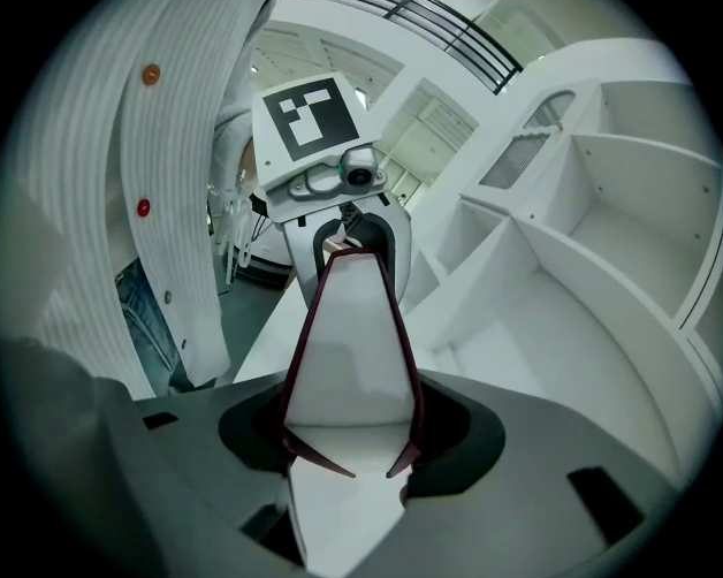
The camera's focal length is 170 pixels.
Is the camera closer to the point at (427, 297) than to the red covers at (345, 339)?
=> nope
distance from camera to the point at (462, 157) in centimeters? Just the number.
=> 130.1
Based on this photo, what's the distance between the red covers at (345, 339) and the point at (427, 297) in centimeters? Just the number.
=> 44.6
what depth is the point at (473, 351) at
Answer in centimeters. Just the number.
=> 51.6
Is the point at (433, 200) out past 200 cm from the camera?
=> nope
